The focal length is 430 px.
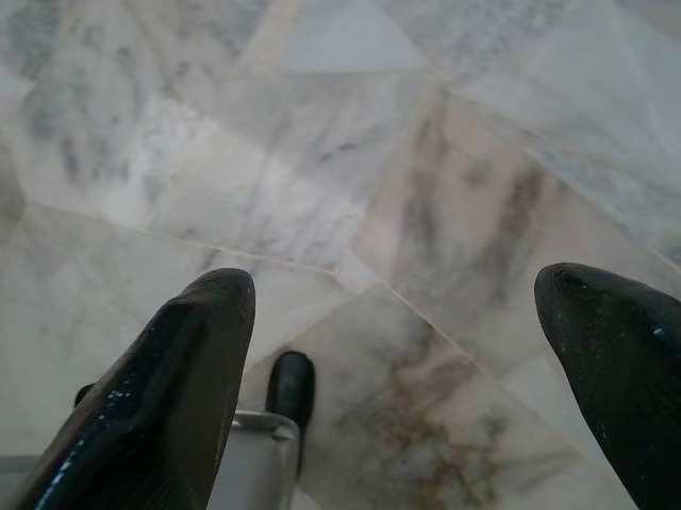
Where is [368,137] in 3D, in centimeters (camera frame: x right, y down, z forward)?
(5.1, -19.4, 71.7)

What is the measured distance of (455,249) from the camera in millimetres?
687

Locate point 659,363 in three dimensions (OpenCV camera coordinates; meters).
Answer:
(0.048, 0.016, 0.063)

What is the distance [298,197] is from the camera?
0.710 meters

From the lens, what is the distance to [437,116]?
2.348 feet

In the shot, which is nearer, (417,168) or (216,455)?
(216,455)

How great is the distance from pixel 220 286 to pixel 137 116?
0.784m

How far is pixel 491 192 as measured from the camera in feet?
2.283

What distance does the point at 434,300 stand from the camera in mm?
678

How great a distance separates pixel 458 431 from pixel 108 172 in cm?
71.9

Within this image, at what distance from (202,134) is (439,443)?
2.088ft

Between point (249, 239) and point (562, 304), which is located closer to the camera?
point (562, 304)

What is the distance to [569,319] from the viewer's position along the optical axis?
0.284 ft

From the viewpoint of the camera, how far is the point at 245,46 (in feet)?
2.476

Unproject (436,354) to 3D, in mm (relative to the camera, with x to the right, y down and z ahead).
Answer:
(154, 158, 668)

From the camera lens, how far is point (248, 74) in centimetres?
74.6

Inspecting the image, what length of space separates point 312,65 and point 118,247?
0.453 m

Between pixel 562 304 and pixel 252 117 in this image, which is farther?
pixel 252 117

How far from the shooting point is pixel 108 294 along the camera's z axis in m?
0.705

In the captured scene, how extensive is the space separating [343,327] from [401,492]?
0.262 meters

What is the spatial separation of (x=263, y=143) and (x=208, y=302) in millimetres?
687
